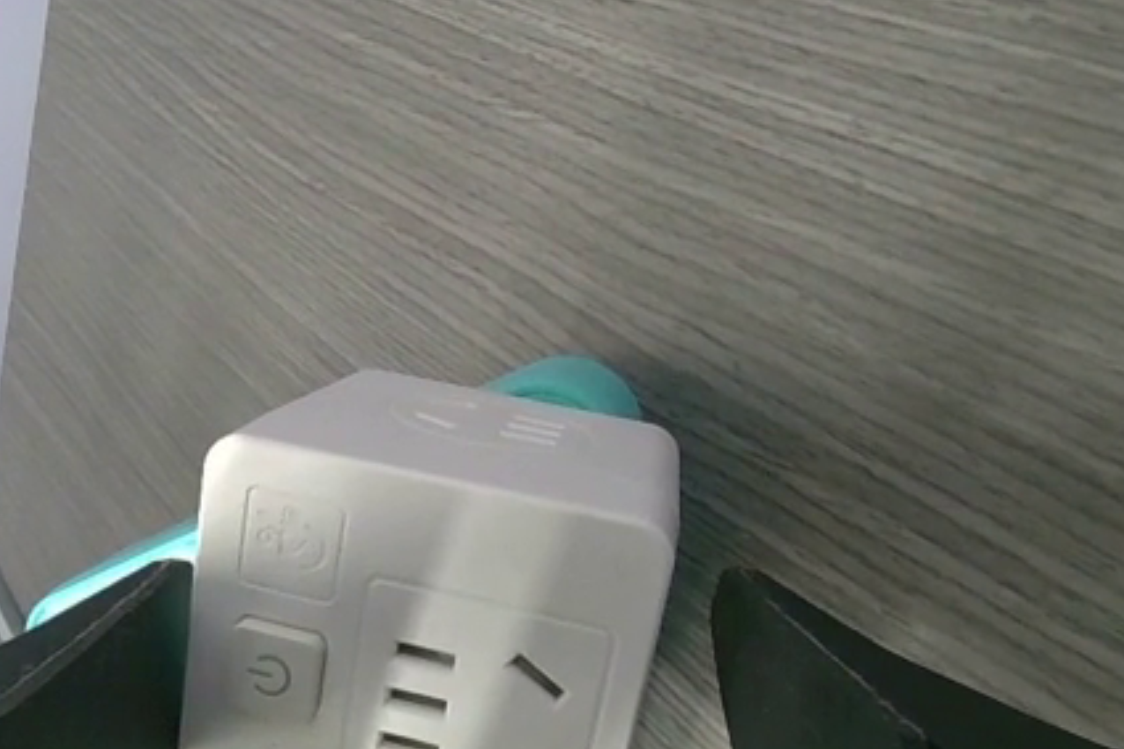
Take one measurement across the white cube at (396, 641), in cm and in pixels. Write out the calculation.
Physical size ≈ 5.6 cm
Edges: (196, 601), (639, 690)
Size in pixels = √((639 − 196)² + (690 − 601)²) = 452 px
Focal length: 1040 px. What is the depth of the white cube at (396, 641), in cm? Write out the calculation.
Depth = focal length × physical size / size in pixels = 1040 × 5.6 / 452 = 12.9 cm
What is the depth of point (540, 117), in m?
0.221
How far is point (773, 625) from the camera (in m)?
0.124
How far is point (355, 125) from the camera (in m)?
0.272
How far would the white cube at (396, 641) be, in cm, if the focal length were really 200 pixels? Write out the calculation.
Depth = focal length × physical size / size in pixels = 200 × 5.6 / 452 = 2.5 cm
